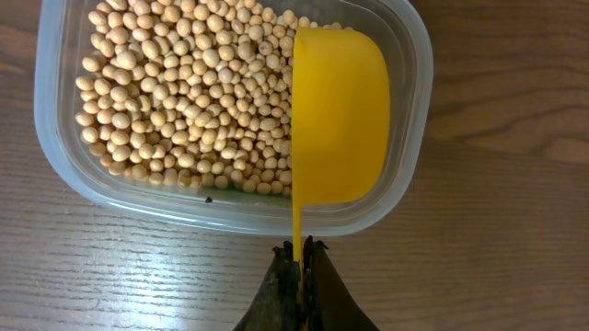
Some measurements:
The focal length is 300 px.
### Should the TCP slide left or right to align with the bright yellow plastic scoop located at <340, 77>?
right

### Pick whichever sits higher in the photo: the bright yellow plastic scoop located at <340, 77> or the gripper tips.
the bright yellow plastic scoop located at <340, 77>

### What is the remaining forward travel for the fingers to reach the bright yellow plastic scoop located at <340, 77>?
~2.6 centimetres

